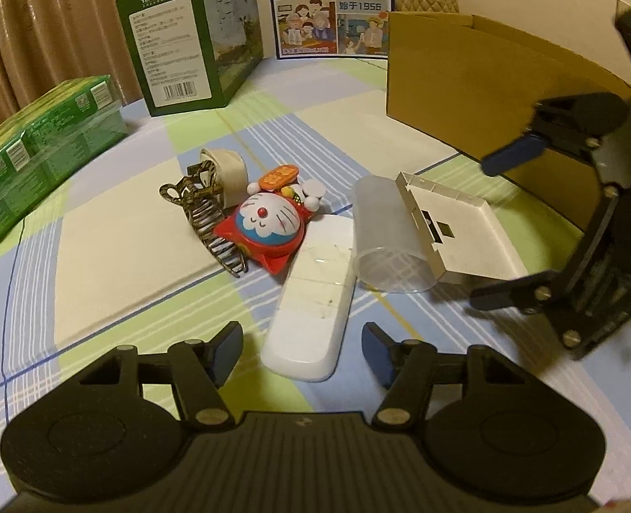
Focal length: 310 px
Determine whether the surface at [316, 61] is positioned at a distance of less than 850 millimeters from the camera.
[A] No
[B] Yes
[B]
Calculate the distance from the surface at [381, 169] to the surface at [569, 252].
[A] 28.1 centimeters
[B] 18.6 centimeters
[B]
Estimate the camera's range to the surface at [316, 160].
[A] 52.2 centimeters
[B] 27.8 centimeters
[B]
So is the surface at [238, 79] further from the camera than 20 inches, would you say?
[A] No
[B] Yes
[A]
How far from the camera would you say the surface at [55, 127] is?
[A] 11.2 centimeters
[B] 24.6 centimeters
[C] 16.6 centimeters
[B]
